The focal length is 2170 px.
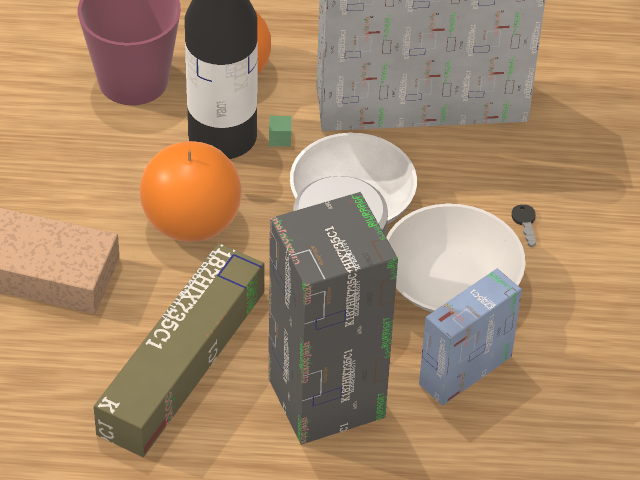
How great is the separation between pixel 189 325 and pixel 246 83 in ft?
0.755

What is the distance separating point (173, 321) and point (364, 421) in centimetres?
16.9

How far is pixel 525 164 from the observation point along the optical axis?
1873 millimetres

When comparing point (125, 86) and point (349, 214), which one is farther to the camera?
point (125, 86)

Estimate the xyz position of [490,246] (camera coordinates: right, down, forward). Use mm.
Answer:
(141, 5, 1794)

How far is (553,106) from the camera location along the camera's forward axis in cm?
191.9

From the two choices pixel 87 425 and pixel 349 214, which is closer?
pixel 349 214

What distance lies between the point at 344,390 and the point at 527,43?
0.372 metres

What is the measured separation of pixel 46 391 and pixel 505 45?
1.589ft

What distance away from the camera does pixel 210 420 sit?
1.688 meters

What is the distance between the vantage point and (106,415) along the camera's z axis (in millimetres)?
1647

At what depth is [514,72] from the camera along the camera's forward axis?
6.089 ft

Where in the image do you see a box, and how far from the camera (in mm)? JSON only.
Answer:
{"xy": [330, 316], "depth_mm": 1566}

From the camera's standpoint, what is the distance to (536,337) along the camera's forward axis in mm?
1750

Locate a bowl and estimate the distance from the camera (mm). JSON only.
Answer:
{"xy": [451, 252], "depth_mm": 1800}

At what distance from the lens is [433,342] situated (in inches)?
65.38

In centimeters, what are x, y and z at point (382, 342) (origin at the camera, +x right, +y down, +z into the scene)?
(4.7, 7.6, 161.6)

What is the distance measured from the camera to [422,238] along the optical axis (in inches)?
70.81

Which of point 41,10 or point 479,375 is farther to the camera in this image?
point 41,10
